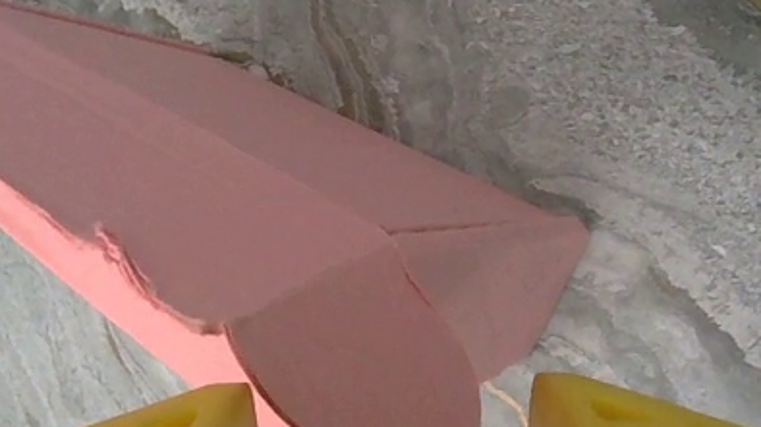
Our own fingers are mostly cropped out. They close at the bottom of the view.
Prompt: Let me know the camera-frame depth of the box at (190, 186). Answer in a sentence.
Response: Measured from the camera, the box at (190, 186) is 122 millimetres away.

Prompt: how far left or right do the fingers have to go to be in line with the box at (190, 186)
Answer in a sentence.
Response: Seen from the wrist camera, the box at (190, 186) is offset from the fingertips by 32 millimetres left.

